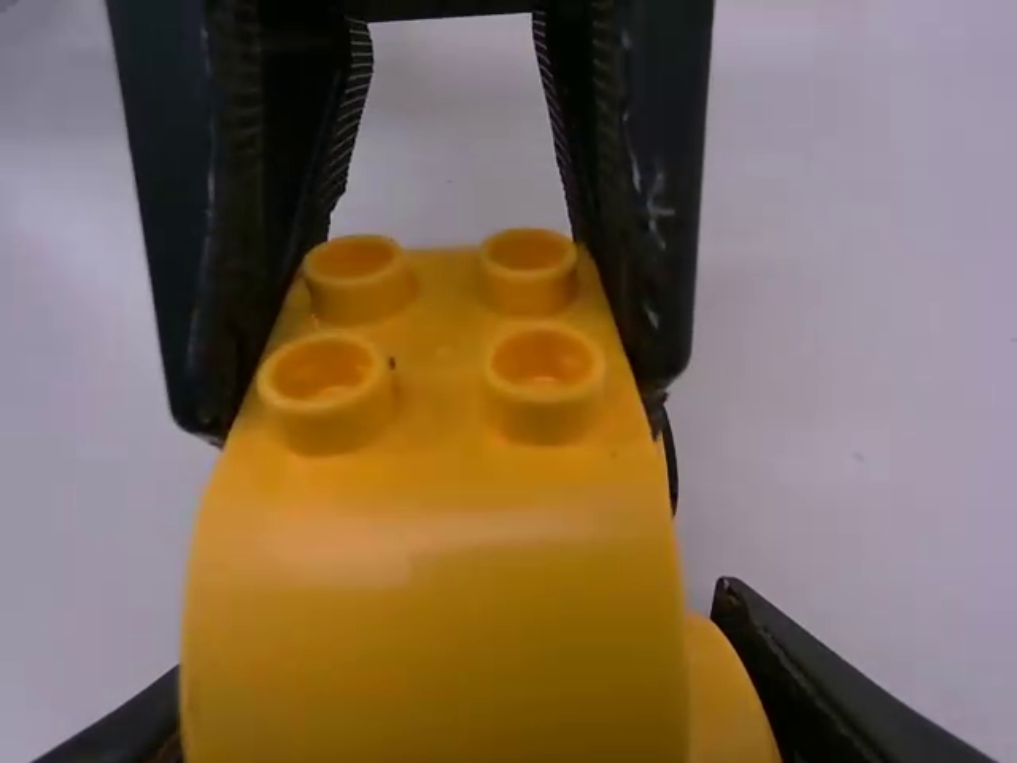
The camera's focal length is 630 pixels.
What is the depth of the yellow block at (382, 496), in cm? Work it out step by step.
Actual span ≈ 3.9 cm
Edge pixels: (207, 496), (666, 496)
Span in the image = 666 - 207 = 459 px
Distance from the camera = focal length * actual span / span in the image = 630 * 3.9 / 459 = 5.4 cm
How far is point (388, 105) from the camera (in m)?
0.234
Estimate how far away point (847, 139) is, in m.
0.202
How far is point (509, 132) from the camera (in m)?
0.216
